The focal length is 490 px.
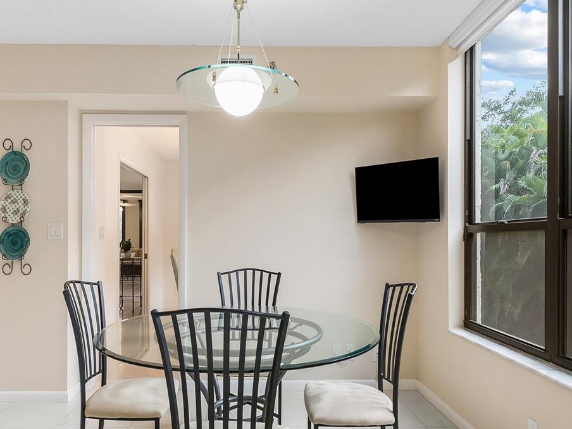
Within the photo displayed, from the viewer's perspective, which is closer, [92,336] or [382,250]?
[92,336]

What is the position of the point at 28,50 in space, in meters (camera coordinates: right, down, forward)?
(-1.84, -1.15, 3.45)

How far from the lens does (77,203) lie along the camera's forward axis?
382 centimetres

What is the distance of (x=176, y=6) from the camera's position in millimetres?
2969

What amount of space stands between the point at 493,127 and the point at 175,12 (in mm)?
2076

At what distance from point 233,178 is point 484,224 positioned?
75.1 inches

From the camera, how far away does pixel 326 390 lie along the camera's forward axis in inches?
89.9

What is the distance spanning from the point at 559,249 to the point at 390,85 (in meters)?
1.79

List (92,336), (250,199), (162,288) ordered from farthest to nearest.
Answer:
(162,288) → (250,199) → (92,336)

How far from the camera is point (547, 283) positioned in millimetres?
2428

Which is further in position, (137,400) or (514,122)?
(514,122)

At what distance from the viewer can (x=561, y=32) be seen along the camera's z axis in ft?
8.03

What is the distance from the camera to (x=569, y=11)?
95.2 inches

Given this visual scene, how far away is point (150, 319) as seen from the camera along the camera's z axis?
2838 millimetres

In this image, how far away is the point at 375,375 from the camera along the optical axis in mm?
3977

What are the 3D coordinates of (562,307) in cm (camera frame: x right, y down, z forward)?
(129, 44, 233)

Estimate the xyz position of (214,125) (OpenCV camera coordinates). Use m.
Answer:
(-0.59, -0.71, 3.99)

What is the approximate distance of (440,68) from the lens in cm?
366

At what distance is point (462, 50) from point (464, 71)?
15cm

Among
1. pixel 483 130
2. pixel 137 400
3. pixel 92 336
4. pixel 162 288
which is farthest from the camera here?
pixel 162 288

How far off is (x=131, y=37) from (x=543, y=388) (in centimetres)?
323

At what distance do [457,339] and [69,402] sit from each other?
2.87m

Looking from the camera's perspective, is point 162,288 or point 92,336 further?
point 162,288
